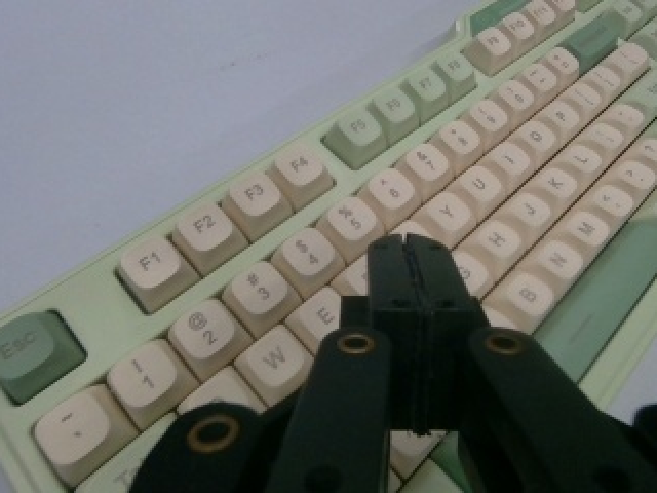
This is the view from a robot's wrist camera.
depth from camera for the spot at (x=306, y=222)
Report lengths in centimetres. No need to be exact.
approximately 15 cm
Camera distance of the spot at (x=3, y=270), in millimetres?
approximately 177 mm
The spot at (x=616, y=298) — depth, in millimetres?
approximately 140 mm
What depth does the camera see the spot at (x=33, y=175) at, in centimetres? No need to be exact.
approximately 20 cm
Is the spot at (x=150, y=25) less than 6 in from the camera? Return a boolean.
false
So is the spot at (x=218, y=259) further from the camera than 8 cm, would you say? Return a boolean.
true
